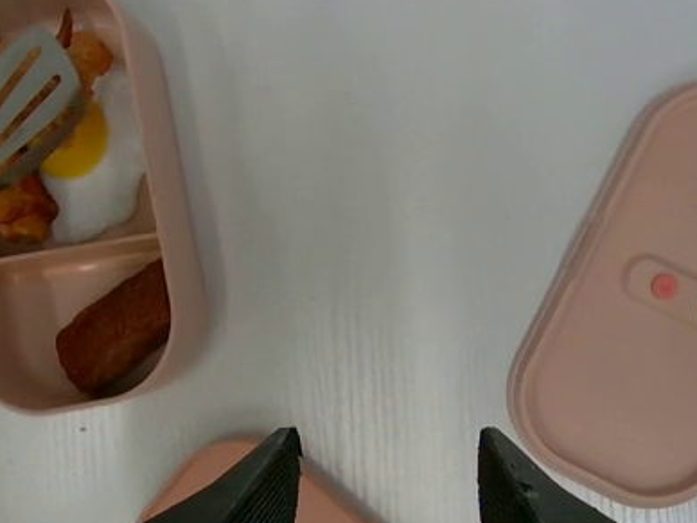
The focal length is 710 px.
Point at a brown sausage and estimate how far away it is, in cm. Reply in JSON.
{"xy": [123, 326], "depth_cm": 31.6}
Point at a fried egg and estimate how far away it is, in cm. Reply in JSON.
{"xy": [96, 171], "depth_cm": 33.0}
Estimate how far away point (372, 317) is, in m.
0.328
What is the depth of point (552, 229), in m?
0.318
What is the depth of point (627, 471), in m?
0.314
